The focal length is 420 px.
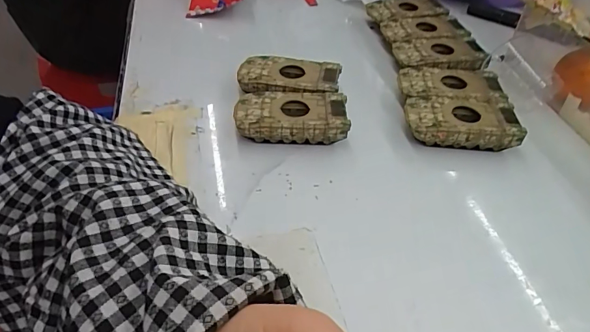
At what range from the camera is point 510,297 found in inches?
10.64

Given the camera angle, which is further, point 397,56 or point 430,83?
point 397,56

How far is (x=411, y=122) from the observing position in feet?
1.18

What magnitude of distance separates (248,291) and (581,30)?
38.3 centimetres

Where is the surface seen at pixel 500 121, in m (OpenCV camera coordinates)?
(0.178, -0.039, 0.360)

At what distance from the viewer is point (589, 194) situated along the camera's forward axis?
34.1cm

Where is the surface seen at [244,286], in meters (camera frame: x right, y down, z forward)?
(-0.019, 0.045, 0.154)

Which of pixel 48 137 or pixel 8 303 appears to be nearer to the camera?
pixel 8 303

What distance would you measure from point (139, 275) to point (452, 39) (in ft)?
1.39

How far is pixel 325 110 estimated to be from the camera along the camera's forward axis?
0.36 meters

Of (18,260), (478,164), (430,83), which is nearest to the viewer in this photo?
(18,260)

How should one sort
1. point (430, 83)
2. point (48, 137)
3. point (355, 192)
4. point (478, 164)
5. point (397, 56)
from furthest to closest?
point (397, 56) > point (430, 83) > point (478, 164) > point (355, 192) > point (48, 137)

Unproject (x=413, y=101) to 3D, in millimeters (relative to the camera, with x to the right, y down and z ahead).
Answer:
(108, -59, 381)

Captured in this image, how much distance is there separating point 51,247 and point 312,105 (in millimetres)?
233

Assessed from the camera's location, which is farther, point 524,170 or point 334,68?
point 334,68

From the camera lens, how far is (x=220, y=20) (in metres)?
0.53

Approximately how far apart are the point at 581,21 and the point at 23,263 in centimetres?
47.0

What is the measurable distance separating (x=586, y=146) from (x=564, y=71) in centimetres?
8.1

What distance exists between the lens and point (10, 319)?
22.1 cm

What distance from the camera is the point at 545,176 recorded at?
0.35 metres

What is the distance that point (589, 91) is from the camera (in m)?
0.38

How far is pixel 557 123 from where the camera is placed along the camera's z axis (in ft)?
1.29

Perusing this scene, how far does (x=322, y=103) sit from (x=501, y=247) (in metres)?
0.18
